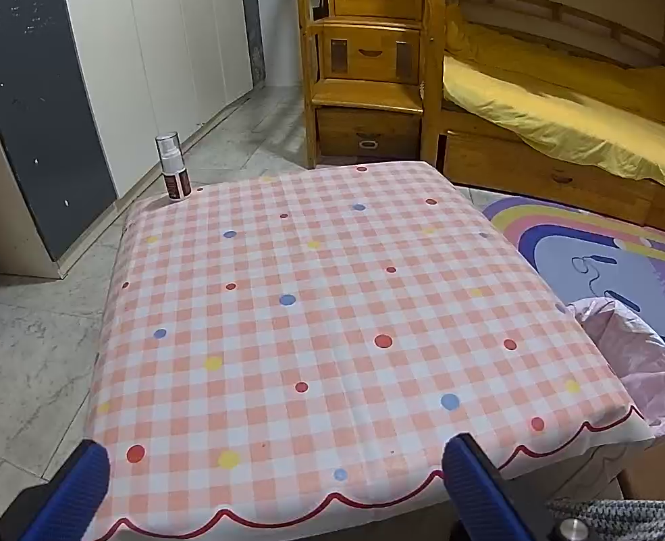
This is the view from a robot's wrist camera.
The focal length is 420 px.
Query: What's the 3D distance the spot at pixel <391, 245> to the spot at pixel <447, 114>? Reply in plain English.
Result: That's roughly 43.9 inches.
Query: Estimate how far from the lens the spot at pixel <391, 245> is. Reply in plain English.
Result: Looks like 18.0 inches.
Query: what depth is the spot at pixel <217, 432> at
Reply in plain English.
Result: Maybe 10.7 inches.
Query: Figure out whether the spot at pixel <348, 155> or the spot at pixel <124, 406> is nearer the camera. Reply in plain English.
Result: The spot at pixel <124, 406>, I think.
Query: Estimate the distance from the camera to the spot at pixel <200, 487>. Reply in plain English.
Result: Around 9.3 inches.
